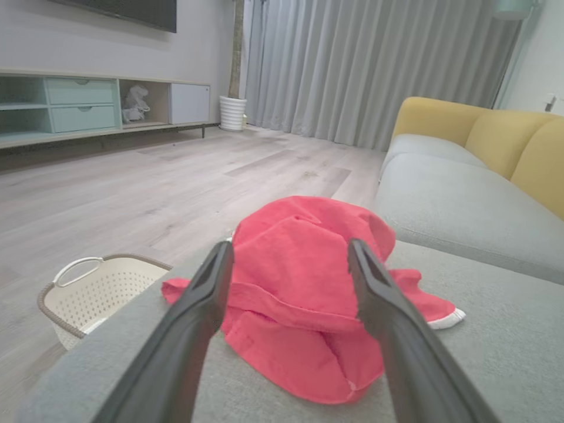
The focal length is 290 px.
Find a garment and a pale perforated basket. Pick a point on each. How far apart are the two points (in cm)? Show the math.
Garment: pixel (292, 328), depth ≈ 23.9 cm
Pale perforated basket: pixel (80, 301), depth ≈ 64.9 cm
Gap in the image plane ≈ 49.1 cm
Depth gap = 64.9 - 23.9 = 41.0 cm
Distance = √(gap in the image plane² + depth gap²) = √(49.1² + 41.0²) = 64.0 cm
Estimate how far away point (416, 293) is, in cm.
32.8
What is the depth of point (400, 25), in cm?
313.3
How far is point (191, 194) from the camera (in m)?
1.507
